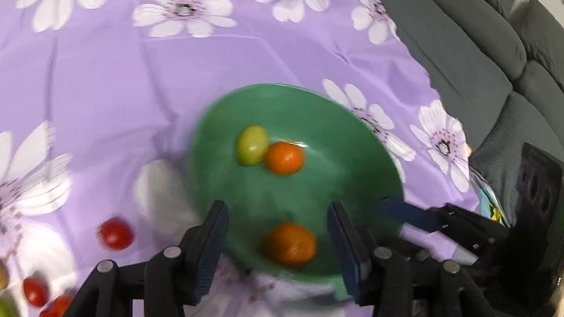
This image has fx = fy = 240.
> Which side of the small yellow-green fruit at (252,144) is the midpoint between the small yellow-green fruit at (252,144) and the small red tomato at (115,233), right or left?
Left.
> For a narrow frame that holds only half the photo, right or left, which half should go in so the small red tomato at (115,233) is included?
Left.
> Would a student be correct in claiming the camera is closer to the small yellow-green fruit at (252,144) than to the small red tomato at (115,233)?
No.
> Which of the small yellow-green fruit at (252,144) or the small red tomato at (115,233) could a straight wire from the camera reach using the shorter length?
The small red tomato.
